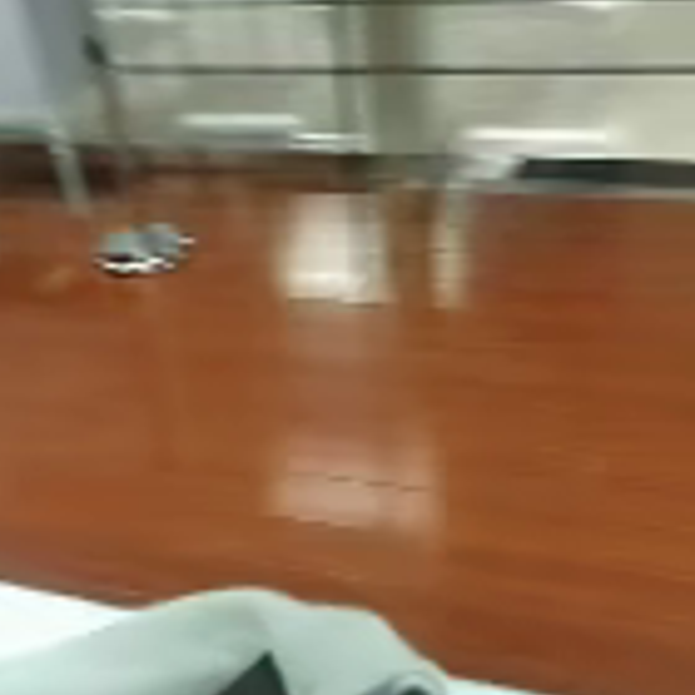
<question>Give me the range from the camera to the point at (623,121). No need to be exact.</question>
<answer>1.26 metres</answer>
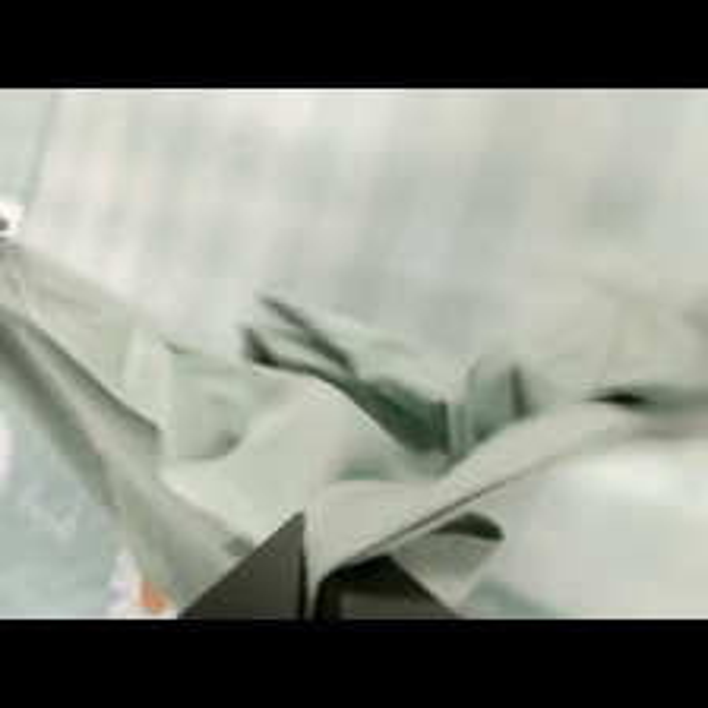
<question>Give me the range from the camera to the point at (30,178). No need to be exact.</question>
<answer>0.76 metres</answer>
